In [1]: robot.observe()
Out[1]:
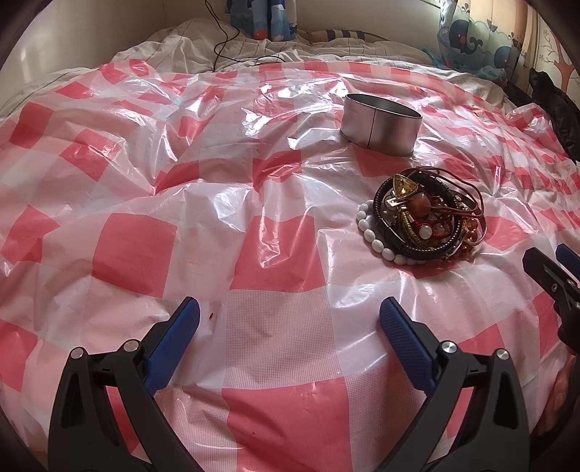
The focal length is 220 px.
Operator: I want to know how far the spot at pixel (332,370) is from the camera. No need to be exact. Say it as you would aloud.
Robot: Nine centimetres
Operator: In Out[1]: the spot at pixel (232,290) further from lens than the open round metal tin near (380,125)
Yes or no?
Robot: No
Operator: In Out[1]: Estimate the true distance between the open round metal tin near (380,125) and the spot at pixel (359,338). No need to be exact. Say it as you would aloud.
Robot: Twenty-one centimetres
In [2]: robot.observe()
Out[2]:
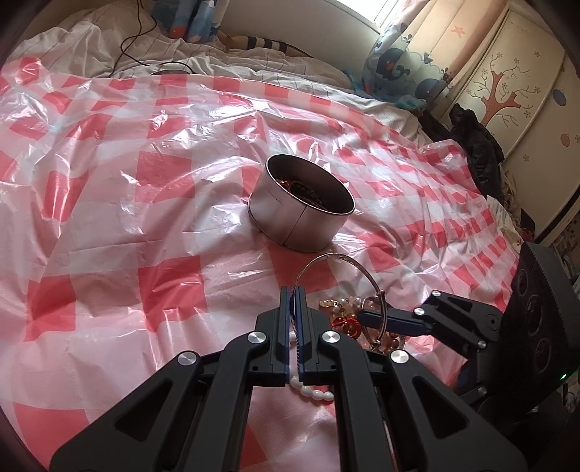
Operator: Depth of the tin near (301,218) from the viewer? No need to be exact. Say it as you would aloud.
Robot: Eighteen centimetres
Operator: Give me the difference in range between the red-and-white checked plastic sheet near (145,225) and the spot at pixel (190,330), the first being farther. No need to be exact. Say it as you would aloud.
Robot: Two centimetres
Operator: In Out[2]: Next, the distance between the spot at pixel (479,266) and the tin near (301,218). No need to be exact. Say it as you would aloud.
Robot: Forty-six centimetres
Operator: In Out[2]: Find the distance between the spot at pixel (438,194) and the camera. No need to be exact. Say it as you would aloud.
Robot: Fifty centimetres
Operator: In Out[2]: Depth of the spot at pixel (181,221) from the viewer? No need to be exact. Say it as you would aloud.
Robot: Seventeen centimetres
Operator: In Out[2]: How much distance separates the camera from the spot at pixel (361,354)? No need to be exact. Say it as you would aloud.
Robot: Seven centimetres
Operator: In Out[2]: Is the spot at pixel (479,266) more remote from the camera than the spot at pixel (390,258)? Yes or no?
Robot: Yes
